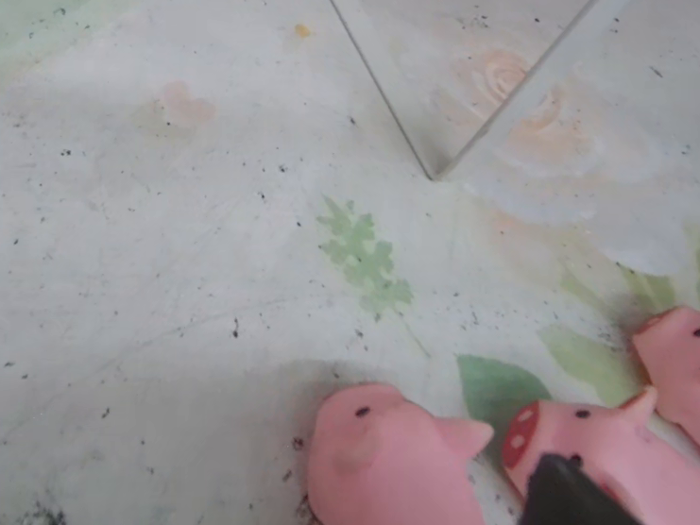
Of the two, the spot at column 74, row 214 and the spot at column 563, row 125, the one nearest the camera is the spot at column 74, row 214.
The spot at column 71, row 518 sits one hundred twenty-five millimetres from the camera.
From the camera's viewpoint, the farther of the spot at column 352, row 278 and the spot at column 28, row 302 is the spot at column 352, row 278.
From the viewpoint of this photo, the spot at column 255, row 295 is one hundred sixty-five millimetres away.
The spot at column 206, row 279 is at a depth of one hundred sixty millimetres.
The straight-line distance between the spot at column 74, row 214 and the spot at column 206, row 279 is thirty-seven millimetres.
